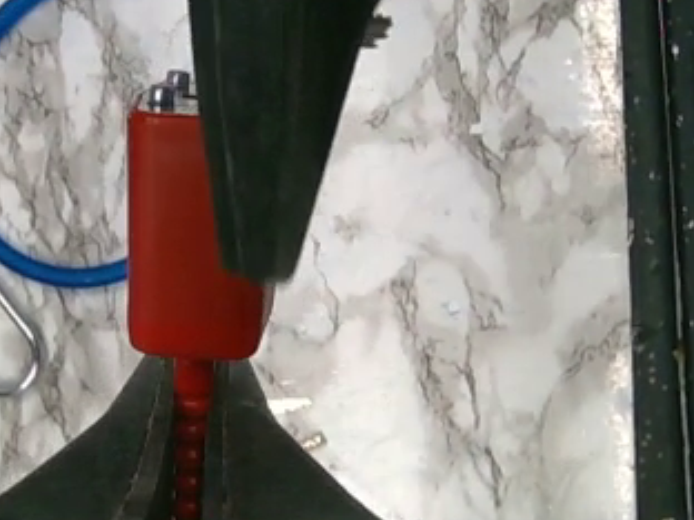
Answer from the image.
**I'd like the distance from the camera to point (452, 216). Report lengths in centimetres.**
Approximately 46.4 cm.

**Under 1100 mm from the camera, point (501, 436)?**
Yes.

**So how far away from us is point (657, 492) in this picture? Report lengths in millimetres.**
Approximately 453 mm.

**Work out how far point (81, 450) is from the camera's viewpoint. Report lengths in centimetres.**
Approximately 9.4 cm.

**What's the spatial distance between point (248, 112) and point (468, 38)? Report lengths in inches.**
Approximately 16.4 in.

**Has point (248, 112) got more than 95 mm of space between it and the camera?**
No.

